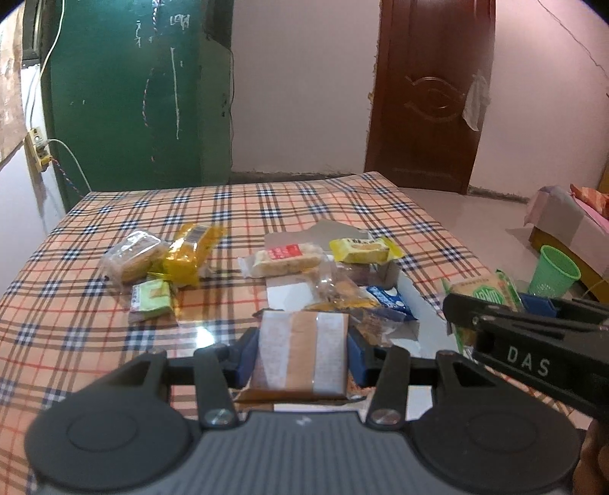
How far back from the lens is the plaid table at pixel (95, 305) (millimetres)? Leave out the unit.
307
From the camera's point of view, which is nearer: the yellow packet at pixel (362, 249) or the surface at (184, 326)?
surface at (184, 326)
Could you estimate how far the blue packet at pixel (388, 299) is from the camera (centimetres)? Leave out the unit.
31.8
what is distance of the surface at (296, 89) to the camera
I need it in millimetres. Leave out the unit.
1378
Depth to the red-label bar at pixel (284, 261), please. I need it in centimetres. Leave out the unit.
37.4
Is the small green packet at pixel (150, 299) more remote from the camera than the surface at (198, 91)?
no
